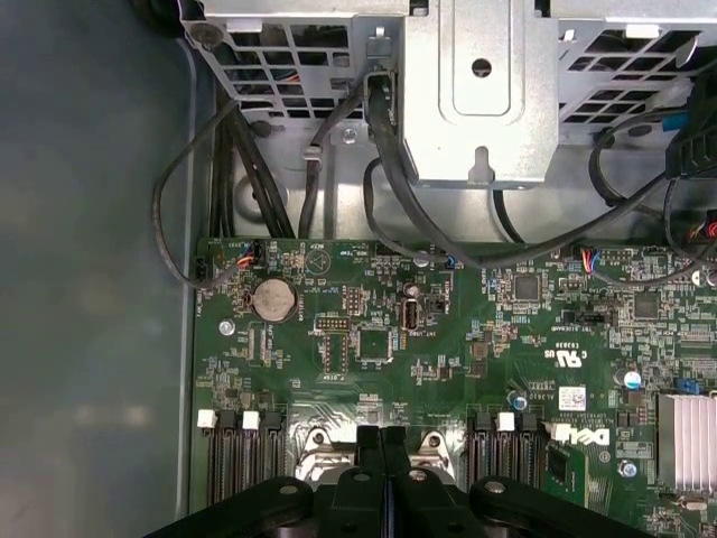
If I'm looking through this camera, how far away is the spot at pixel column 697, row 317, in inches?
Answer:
approx. 8.4 inches
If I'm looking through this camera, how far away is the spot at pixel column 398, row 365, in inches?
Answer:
approx. 8.5 inches
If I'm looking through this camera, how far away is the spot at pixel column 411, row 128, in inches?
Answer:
approx. 5.4 inches
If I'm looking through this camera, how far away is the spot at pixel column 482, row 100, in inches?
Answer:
approx. 5.4 inches
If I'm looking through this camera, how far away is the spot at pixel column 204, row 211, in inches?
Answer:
approx. 9.0 inches
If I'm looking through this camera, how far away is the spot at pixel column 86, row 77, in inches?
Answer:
approx. 5.3 inches
